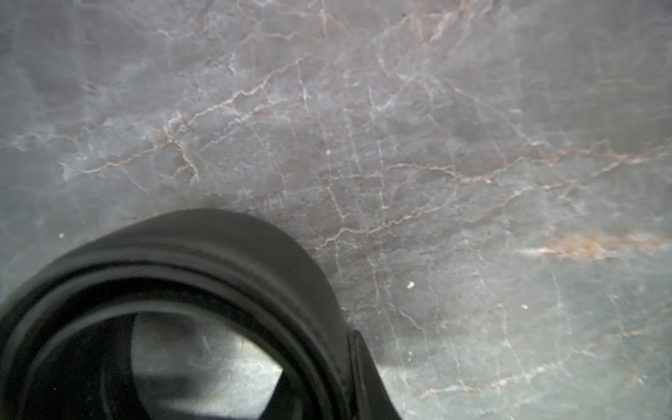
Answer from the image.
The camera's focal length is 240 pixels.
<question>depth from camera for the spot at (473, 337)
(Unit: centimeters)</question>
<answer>9.6 centimeters.</answer>
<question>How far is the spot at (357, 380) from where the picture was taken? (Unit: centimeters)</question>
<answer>6.6 centimeters.</answer>
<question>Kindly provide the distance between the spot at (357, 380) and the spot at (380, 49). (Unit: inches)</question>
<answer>3.8 inches.</answer>
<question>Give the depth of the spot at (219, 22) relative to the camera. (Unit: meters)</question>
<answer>0.091 meters.</answer>
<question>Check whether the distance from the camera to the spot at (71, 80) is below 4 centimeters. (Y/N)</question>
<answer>N.</answer>
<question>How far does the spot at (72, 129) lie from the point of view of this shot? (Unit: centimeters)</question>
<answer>9.8 centimeters.</answer>
